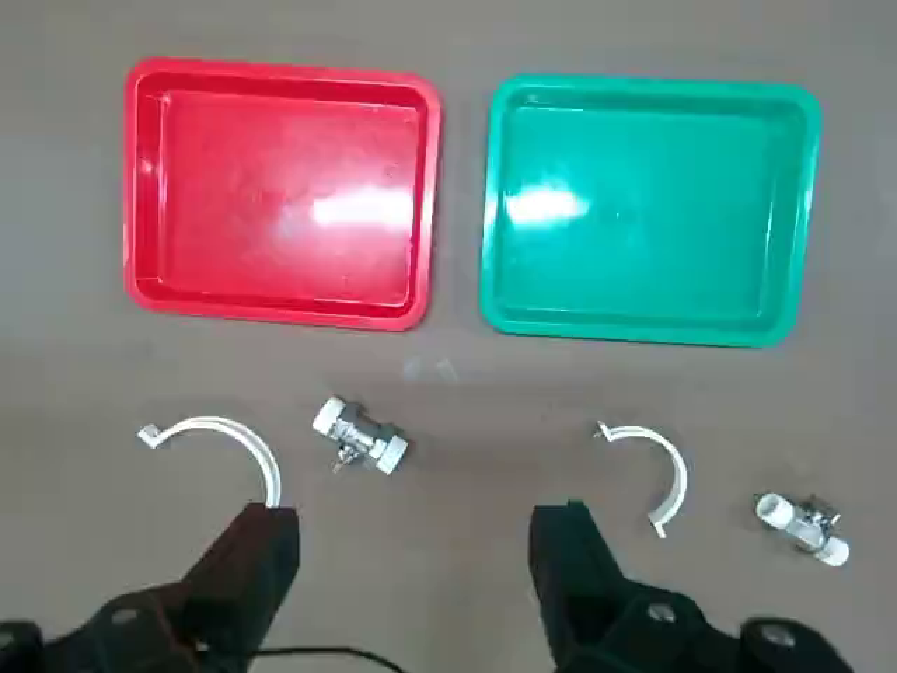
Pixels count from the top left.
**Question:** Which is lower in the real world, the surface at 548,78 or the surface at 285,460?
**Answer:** The surface at 285,460.

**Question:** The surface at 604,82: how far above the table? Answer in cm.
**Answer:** Approximately 2.6 cm.

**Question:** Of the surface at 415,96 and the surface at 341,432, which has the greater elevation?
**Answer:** The surface at 341,432.

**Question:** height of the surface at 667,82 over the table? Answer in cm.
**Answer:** Approximately 2.4 cm.

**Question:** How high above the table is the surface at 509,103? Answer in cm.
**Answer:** Approximately 1.7 cm.

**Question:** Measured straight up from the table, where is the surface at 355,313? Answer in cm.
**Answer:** Approximately 1.9 cm.

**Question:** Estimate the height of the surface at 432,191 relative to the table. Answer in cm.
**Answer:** Approximately 2.3 cm.

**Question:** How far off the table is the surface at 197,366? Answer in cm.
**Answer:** Approximately 0.0 cm.

